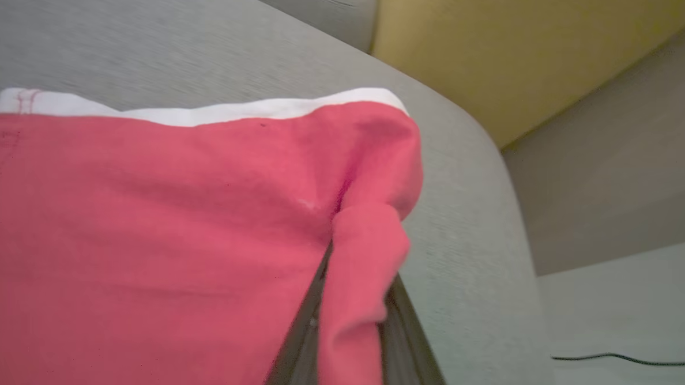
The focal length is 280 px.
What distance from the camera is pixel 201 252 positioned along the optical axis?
0.444 ft

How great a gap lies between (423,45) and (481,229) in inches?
10.41

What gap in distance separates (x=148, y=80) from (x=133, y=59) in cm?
1.9

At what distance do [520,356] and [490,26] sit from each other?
36.1cm

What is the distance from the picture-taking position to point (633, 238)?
0.432 m

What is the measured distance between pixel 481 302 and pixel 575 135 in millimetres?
384

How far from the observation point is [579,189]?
0.418 metres

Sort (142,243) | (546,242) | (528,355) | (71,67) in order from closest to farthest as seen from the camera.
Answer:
(142,243) → (71,67) → (528,355) → (546,242)

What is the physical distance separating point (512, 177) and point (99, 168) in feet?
1.887

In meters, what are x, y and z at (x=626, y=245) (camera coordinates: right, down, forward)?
(0.497, 0.091, 0.458)

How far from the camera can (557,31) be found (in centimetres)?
34.1

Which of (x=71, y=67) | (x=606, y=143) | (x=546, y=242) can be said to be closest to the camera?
(x=71, y=67)

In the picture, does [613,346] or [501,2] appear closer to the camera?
[501,2]

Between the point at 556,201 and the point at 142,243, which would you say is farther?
the point at 556,201

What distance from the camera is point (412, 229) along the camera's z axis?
217 millimetres

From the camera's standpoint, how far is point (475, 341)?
0.199 meters

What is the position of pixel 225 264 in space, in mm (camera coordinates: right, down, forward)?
(-56, 35, 136)

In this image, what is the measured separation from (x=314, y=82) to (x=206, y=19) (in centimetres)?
9.2

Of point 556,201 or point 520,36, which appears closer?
point 520,36

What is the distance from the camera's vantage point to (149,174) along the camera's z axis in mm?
141

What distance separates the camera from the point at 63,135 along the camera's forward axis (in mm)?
138

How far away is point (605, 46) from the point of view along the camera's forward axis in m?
0.351

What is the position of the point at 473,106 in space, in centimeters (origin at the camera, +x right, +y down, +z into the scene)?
(20.4, -13.4, 44.4)
